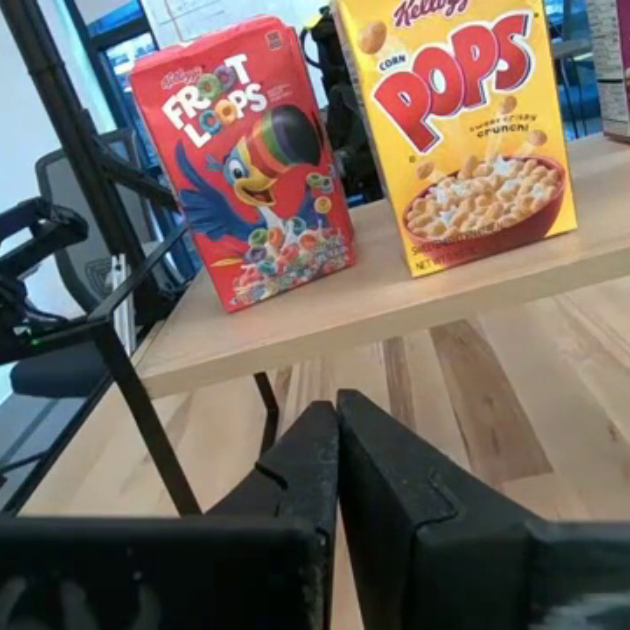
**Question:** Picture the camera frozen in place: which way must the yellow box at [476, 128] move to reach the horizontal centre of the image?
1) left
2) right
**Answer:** 1) left

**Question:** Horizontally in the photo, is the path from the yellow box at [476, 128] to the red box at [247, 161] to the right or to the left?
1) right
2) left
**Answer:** 2) left

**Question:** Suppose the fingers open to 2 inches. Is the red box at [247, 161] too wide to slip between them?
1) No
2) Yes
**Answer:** 2) Yes

